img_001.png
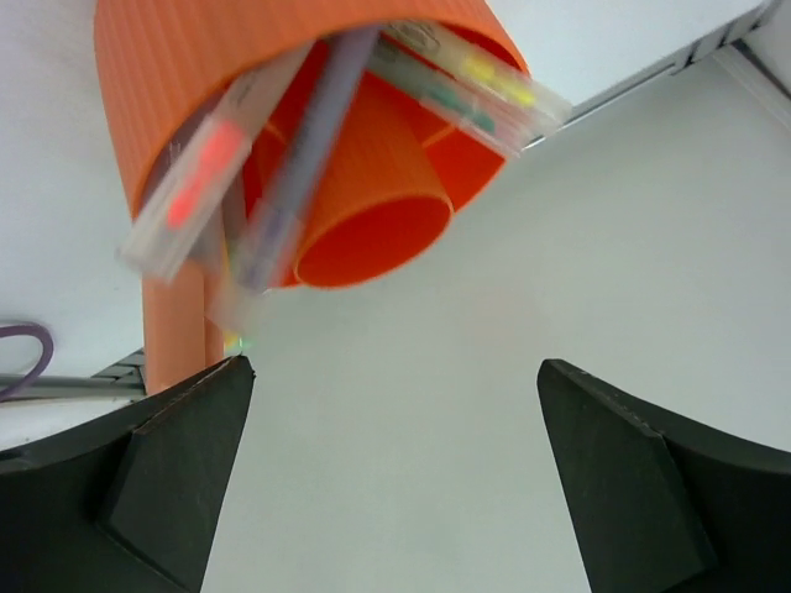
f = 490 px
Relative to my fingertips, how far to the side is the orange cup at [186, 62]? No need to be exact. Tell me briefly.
Just about 5 centimeters to the left.

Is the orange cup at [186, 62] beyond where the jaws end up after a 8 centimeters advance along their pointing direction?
no

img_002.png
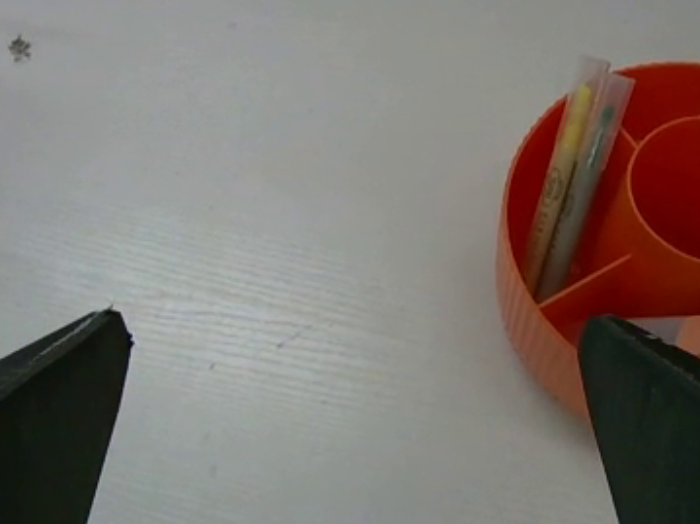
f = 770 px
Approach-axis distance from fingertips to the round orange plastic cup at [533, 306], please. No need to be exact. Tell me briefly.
About 8 centimeters.

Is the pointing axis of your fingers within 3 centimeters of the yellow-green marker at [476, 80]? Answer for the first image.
no

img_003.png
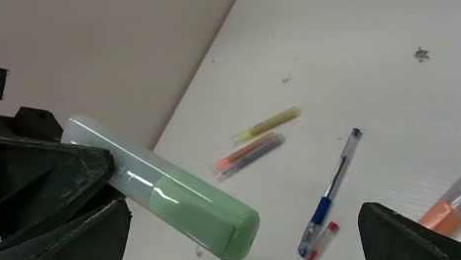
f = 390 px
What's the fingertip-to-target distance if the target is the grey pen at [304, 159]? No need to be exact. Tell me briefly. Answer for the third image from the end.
Estimated at 6 centimeters.

